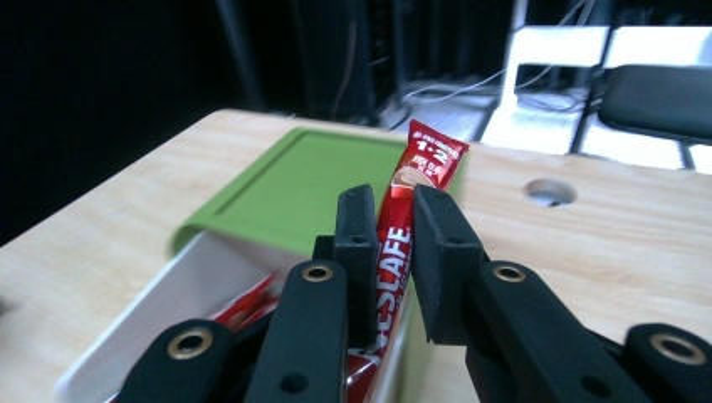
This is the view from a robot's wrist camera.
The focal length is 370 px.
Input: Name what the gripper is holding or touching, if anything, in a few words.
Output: A red Nescafe stick packet
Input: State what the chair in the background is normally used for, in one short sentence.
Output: It is normally used for sitting on.
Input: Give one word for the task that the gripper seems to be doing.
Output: Grasping
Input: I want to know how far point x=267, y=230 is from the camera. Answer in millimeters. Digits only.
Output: 203
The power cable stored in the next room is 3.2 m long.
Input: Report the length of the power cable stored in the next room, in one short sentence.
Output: The power cable is 3.2 m long.
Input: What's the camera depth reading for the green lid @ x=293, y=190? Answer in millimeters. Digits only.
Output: 235
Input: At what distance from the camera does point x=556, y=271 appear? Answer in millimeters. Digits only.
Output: 313
